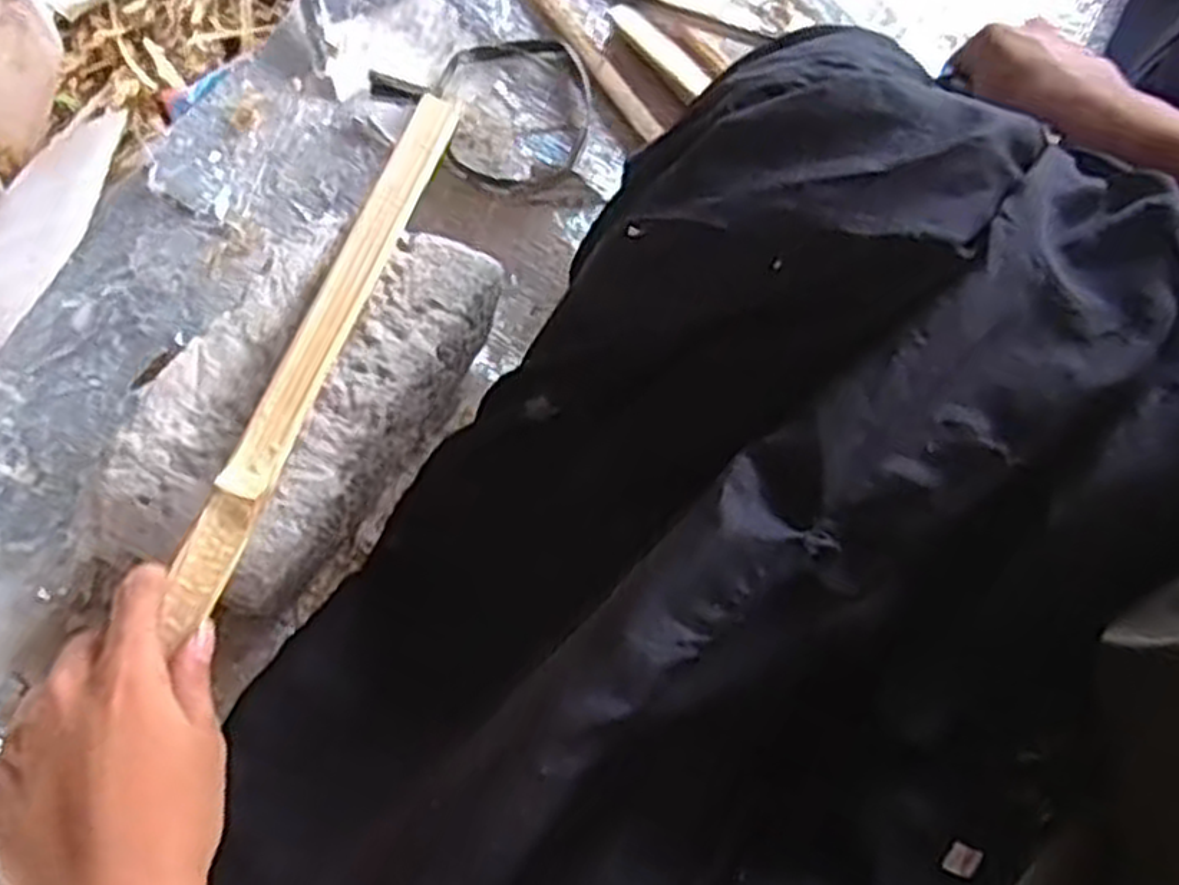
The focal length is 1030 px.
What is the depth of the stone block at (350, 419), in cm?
58.1
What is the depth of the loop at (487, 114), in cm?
70.3
